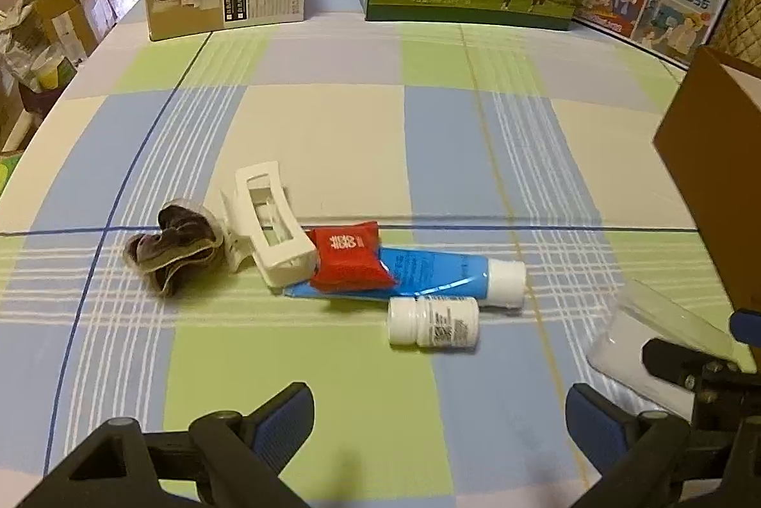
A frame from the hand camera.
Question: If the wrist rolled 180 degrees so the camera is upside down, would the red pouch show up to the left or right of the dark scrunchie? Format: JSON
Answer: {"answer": "left"}

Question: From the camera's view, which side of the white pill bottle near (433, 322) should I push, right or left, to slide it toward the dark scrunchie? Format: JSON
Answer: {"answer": "right"}

